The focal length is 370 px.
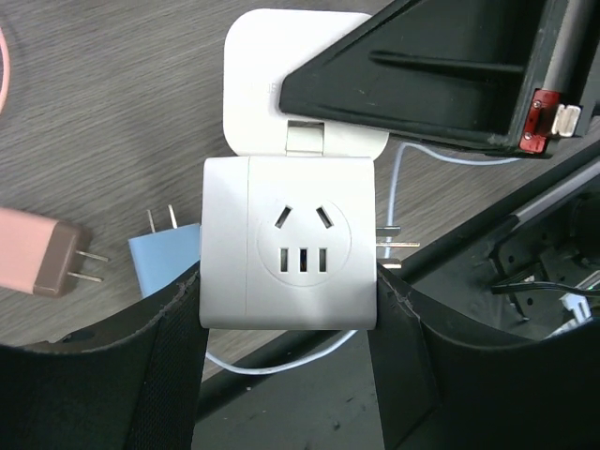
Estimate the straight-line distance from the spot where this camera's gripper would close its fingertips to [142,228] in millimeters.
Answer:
129

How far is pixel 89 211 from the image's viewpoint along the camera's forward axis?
22.4 centimetres

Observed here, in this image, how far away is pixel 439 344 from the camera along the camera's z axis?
7.6cm

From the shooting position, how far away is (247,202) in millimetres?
121

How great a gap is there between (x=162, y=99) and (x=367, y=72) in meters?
0.161

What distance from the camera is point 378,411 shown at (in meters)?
0.269

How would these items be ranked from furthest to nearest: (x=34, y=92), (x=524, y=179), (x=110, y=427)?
(x=524, y=179), (x=34, y=92), (x=110, y=427)

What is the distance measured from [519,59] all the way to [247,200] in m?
0.096

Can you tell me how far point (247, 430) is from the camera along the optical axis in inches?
9.61

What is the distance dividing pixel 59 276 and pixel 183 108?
125 millimetres

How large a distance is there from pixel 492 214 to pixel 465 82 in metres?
0.219

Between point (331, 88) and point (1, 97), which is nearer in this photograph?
point (331, 88)

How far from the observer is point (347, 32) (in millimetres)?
131

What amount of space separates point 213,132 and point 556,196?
0.974ft

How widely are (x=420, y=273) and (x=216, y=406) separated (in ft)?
0.578

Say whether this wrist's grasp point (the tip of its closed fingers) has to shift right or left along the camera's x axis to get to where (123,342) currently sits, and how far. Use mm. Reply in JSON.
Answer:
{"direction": "left", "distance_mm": 32}

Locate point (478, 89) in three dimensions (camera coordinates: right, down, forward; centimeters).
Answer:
(5.9, -4.6, 12.2)

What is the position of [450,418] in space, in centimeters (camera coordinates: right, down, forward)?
(2.9, 3.8, 7.2)

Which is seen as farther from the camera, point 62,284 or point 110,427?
point 62,284

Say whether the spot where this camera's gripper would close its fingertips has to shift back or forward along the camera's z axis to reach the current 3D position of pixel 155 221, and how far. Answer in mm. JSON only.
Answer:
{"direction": "forward", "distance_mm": 85}

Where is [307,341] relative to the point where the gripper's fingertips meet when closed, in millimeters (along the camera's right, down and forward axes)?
(8, 63, 112)

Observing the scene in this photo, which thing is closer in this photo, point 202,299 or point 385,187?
point 202,299

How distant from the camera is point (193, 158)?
24.2cm

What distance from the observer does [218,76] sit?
0.813 feet

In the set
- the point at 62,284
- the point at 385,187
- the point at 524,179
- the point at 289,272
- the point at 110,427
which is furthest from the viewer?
the point at 524,179

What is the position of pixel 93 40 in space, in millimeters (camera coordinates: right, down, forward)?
(-130, -116, 227)

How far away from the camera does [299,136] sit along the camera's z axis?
138mm
